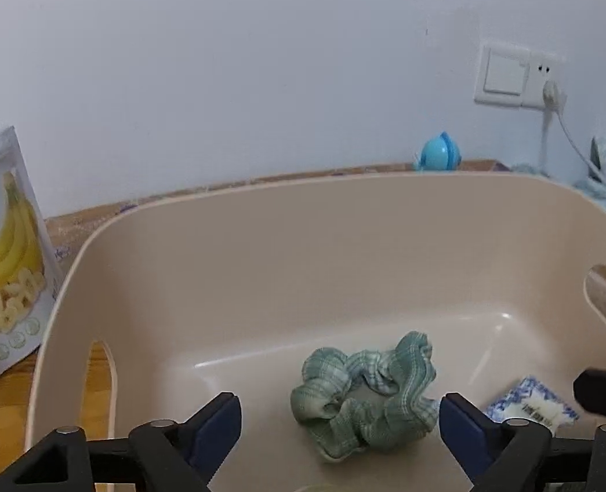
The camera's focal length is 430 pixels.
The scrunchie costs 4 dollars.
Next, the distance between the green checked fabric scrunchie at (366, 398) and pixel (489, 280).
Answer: 13.8 cm
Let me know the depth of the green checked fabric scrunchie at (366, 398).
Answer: 22.2 cm
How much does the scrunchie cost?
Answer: The scrunchie costs 4 dollars.
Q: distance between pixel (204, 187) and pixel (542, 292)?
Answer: 38.2 cm
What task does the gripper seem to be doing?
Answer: It seems to be picking up or putting down the fabric scrunchie in the tub.
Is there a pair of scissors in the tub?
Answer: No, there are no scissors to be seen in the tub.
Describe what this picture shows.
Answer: A robot gripper's two dark fingers reach into a beige plastic tub holding a green checked scrunchie and a small blue-and-white packet, with a white wall and a socket behind.
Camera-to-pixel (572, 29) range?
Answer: 50.7 cm
